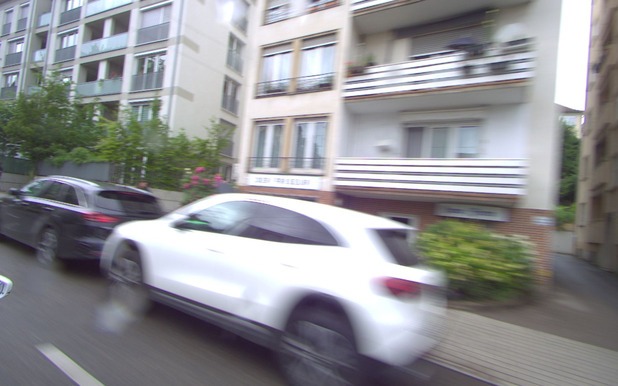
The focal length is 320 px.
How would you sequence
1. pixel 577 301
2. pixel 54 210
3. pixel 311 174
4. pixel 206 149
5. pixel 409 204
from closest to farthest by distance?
pixel 54 210 → pixel 577 301 → pixel 409 204 → pixel 311 174 → pixel 206 149

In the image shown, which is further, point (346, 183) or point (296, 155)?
point (296, 155)

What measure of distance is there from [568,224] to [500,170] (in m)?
27.1

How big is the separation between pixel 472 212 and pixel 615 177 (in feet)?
37.6

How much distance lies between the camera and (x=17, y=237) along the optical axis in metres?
5.87

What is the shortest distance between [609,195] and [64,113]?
29.1 metres

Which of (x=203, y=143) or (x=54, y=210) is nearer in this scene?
(x=54, y=210)

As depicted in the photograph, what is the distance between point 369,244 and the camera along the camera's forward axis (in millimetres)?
2744

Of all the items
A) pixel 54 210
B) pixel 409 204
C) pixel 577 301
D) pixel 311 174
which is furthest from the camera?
pixel 311 174

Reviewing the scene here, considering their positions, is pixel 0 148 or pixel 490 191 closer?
pixel 490 191

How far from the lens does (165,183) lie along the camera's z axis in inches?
643

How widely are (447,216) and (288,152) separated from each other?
549 centimetres

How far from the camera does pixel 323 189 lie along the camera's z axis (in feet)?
33.7

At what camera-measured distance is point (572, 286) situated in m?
9.61

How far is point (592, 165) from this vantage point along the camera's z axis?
18347mm

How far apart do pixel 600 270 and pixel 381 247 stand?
17.3 metres

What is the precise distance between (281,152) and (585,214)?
62.5 ft

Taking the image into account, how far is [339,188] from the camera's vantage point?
9933 millimetres

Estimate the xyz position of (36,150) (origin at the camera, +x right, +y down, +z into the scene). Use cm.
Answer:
(-1394, -252, 1616)

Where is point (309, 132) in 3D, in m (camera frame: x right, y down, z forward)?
(-0.04, -2.28, 10.80)

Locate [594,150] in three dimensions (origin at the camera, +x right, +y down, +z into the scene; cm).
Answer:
(1625, -280, 1818)

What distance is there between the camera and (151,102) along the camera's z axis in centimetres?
1879

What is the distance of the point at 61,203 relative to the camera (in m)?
5.44
